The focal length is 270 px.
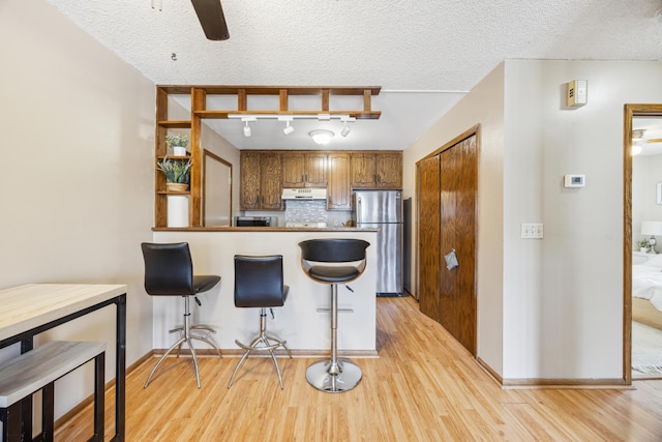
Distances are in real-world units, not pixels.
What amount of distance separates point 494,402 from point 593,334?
2.95 feet

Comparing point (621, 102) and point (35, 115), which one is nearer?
point (35, 115)

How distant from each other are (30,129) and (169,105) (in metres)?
1.33

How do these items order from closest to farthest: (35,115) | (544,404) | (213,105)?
(35,115)
(544,404)
(213,105)

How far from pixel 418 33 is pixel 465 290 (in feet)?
6.96

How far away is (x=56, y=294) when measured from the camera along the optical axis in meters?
1.19

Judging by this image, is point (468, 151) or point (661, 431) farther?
point (468, 151)

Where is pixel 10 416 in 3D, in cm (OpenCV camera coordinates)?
(-112, 68, 93)

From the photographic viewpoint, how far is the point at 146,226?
7.41ft

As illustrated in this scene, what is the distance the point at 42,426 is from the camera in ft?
4.23

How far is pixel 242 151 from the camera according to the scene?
4539 millimetres

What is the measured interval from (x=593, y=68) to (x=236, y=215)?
4.38m

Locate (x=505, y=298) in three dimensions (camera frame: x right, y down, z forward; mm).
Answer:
(1275, 568, 1947)

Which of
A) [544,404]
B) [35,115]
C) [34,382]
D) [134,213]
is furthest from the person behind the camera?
[134,213]

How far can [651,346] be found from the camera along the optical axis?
2471 mm

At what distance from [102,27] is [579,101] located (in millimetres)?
3176

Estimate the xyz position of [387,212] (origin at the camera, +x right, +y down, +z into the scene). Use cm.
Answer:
(89, -13, 421)

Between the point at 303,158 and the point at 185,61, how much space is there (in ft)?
8.57

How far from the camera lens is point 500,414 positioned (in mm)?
1671

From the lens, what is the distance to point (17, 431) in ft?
3.18

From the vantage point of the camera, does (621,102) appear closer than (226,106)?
Yes

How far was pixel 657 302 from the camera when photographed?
2.73 meters

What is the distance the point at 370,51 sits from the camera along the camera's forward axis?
6.14ft
